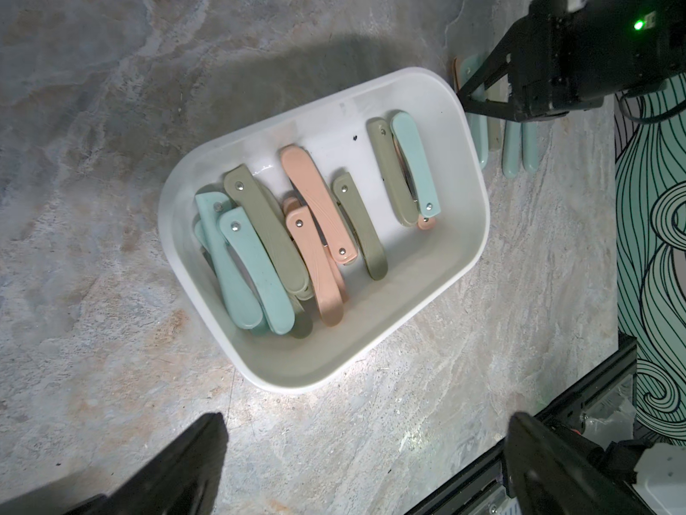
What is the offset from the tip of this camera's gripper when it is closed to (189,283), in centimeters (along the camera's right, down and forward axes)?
(-9.2, -3.8, 7.3)

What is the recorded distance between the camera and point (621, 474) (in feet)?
1.063

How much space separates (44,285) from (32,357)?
0.043 meters

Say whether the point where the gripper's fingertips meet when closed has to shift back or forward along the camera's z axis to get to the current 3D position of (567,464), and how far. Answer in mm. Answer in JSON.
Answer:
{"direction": "back", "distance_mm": 29}

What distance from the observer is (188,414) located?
0.231m

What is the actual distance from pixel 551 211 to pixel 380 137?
0.303m

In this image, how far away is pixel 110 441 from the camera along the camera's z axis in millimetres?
212

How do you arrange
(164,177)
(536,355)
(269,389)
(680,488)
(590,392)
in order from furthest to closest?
(590,392)
(536,355)
(680,488)
(164,177)
(269,389)

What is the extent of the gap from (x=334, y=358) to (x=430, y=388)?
17.3 cm

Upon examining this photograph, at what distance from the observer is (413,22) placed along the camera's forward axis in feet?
0.950

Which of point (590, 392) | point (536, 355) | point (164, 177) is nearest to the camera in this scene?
point (164, 177)

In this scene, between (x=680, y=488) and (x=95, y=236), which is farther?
(x=680, y=488)

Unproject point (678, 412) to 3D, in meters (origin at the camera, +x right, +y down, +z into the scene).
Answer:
(0.650, 0.280, 0.507)

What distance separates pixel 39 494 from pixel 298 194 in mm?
256

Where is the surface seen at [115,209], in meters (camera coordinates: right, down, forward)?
(-0.152, -0.030, 0.207)

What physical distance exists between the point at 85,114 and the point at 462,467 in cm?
49.4

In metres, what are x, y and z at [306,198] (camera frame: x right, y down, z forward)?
(-0.029, -0.044, 0.239)

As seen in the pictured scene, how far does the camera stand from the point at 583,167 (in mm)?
431

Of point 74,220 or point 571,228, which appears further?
point 571,228

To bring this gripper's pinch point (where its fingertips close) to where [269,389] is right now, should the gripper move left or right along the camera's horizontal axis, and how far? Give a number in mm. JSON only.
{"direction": "left", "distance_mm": 54}

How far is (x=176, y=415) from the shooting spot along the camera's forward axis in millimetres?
228

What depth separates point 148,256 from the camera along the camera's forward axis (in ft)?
0.707

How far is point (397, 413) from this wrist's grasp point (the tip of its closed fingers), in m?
0.251

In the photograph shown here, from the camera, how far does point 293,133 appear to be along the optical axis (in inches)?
8.36

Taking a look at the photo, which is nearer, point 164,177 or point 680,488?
point 164,177

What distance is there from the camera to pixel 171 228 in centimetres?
16.5

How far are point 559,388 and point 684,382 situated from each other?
295mm
